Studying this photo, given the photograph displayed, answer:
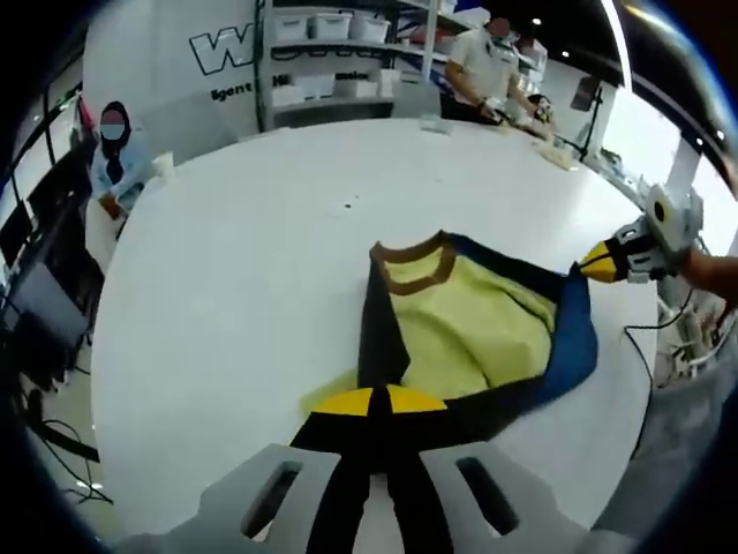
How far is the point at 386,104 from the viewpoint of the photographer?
87.28 inches

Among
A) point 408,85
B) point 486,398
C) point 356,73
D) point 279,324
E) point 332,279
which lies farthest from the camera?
point 356,73

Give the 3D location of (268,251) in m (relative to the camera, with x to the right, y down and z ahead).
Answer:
(-0.141, -0.034, 0.305)

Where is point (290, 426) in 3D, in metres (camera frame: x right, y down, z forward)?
(-0.070, 0.126, 0.170)

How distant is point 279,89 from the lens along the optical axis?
1.33m

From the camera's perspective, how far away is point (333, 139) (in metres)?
0.64

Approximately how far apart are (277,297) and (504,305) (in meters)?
0.25

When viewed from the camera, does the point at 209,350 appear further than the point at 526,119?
No

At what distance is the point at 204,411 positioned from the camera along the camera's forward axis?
0.16 m

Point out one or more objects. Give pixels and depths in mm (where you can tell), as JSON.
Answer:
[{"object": "wall lettering", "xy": [231, 49]}, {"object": "shelves", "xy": [334, 50]}, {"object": "garment", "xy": [473, 335], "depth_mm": 208}]

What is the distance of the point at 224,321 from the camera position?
22.9cm

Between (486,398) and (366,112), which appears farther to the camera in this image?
(366,112)

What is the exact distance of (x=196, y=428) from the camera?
0.15 metres

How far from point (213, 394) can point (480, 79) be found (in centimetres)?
166.4

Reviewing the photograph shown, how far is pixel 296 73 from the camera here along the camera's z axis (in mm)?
1679

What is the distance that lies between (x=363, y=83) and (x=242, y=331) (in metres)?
2.34

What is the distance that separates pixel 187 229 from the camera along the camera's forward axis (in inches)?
13.06

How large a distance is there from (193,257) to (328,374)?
264 millimetres
